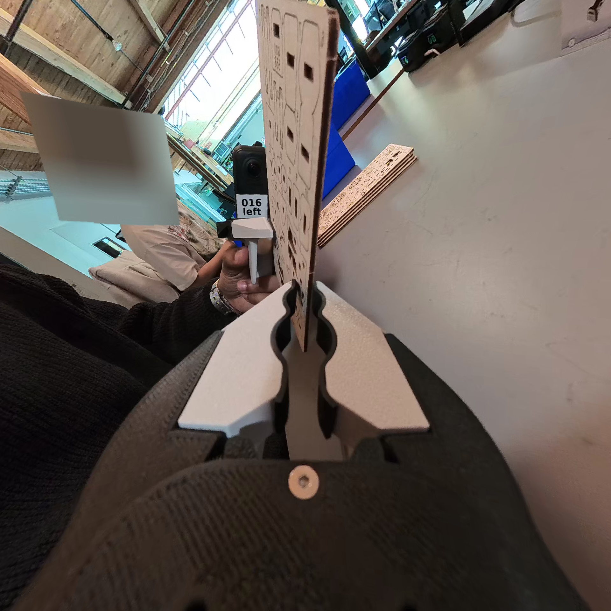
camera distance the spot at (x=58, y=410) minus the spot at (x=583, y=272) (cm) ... 9.4
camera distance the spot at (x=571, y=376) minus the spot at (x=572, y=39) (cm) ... -11.8
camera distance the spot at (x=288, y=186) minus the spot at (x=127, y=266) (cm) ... -84.8
